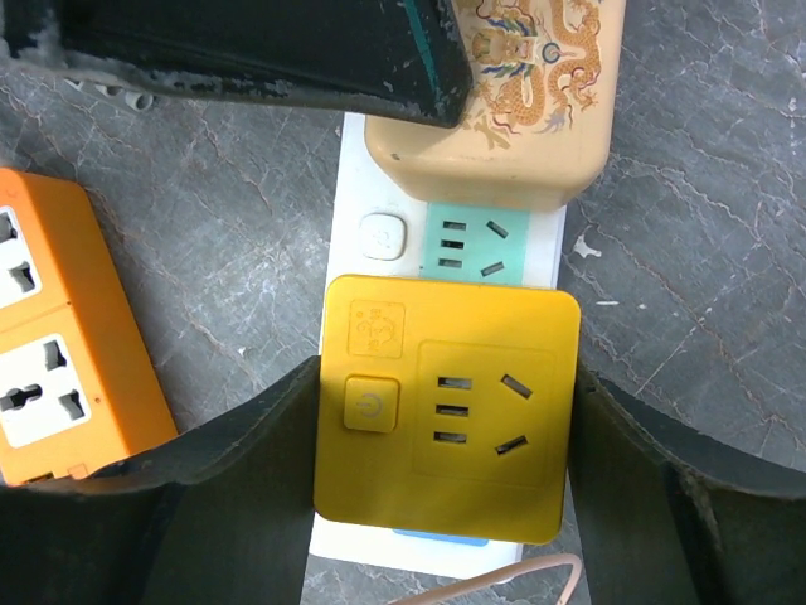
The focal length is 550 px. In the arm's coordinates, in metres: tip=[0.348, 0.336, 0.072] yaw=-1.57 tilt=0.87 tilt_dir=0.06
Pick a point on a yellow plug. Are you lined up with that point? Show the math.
Yellow plug: at (461, 479)
Where the gripper would land if lowered vertically: (444, 365)
Error right in the picture ~ 0.006 m
Error up in the picture ~ -0.022 m
Picture right, in the arm's axes = (cos(yaw), sin(yaw)) = (cos(-1.57), sin(-1.57)) = (0.001, -1.000)
Picture up, in the arm's axes = (-sin(yaw), cos(yaw)) = (1.000, 0.001)
Move = error right * picture right + error up * picture up = 0.006 * (0.001, -1.000) + (-0.022) * (1.000, 0.001) = (-0.022, -0.006) m
New position = tip + move = (0.348, 0.336) + (-0.022, -0.006) = (0.326, 0.330) m
Length of the move = sqrt((-0.022)**2 + (-0.006)**2) = 0.023 m
Lined up (within 0.02 m)? 0.023 >= 0.02, so no
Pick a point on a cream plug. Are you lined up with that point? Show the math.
Cream plug: at (511, 139)
Where the gripper would land if lowered vertically: (444, 365)
Error right in the picture ~ 0.017 m
Error up in the picture ~ 0.054 m
Picture right, in the arm's axes = (cos(yaw), sin(yaw)) = (cos(-1.57), sin(-1.57)) = (0.001, -1.000)
Picture up, in the arm's axes = (-sin(yaw), cos(yaw)) = (1.000, 0.001)
Move = error right * picture right + error up * picture up = 0.017 * (0.001, -1.000) + 0.054 * (1.000, 0.001) = (0.054, -0.017) m
New position = tip + move = (0.348, 0.336) + (0.054, -0.017) = (0.402, 0.319) m
Length of the move = sqrt(0.054**2 + (-0.017)**2) = 0.057 m
Lined up (within 0.02 m)? 0.057 >= 0.02, so no
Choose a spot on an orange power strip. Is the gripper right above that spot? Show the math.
Orange power strip: at (33, 328)
Where the gripper would land if lowered vertically: (444, 365)
Error right in the picture ~ -0.151 m
Error up in the picture ~ 0.007 m
Picture right, in the arm's axes = (cos(yaw), sin(yaw)) = (cos(-1.57), sin(-1.57)) = (0.001, -1.000)
Picture up, in the arm's axes = (-sin(yaw), cos(yaw)) = (1.000, 0.001)
Move = error right * picture right + error up * picture up = -0.151 * (0.001, -1.000) + 0.007 * (1.000, 0.001) = (0.007, 0.151) m
New position = tip + move = (0.348, 0.336) + (0.007, 0.151) = (0.355, 0.487) m
Length of the move = sqrt(0.007**2 + 0.151**2) = 0.151 m
Lined up (within 0.02 m)? 0.151 >= 0.02, so no
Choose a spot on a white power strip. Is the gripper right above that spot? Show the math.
White power strip: at (350, 177)
Where the gripper would land if lowered vertically: (444, 365)
Error right in the picture ~ -0.034 m
Error up in the picture ~ 0.059 m
Picture right, in the arm's axes = (cos(yaw), sin(yaw)) = (cos(-1.57), sin(-1.57)) = (0.001, -1.000)
Picture up, in the arm's axes = (-sin(yaw), cos(yaw)) = (1.000, 0.001)
Move = error right * picture right + error up * picture up = -0.034 * (0.001, -1.000) + 0.059 * (1.000, 0.001) = (0.059, 0.034) m
New position = tip + move = (0.348, 0.336) + (0.059, 0.034) = (0.407, 0.370) m
Length of the move = sqrt(0.059**2 + 0.034**2) = 0.068 m
Lined up (within 0.02 m)? 0.068 >= 0.02, so no
